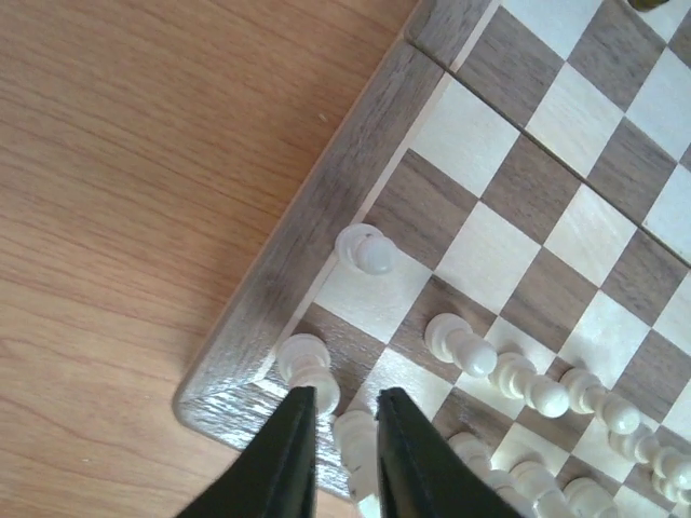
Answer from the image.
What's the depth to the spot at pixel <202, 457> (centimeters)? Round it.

around 16 centimeters

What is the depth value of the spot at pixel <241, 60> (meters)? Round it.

around 0.15 meters

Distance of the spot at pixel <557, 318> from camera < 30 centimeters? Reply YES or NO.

YES

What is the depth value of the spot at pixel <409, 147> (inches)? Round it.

around 5 inches

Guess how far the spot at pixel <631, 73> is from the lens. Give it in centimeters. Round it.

around 15 centimeters

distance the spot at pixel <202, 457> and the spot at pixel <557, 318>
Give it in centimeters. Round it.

around 15 centimeters

